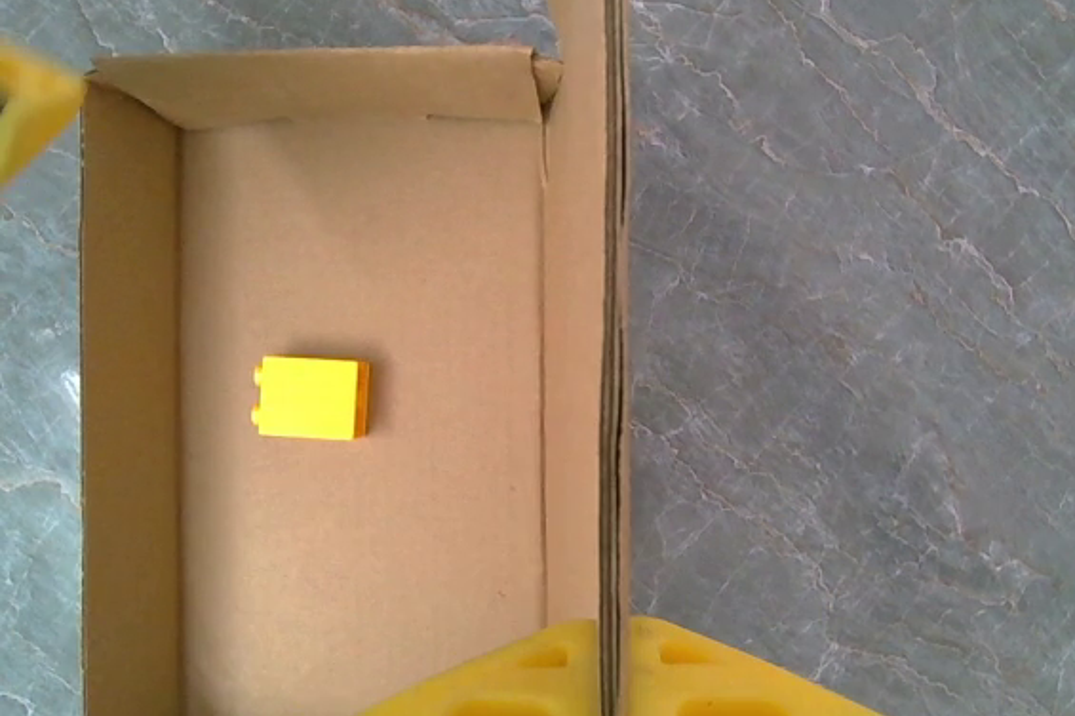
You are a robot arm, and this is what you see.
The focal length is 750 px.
Would you say the little yellow block at pixel (311,398) is wider than 6 centimetres? True or false? Answer: false
How far apart are the little yellow block at pixel (311,398) and the box at pixel (408,210) in real space, point to point? Tell me briefly. Answer: Straight line: 8.6 centimetres.
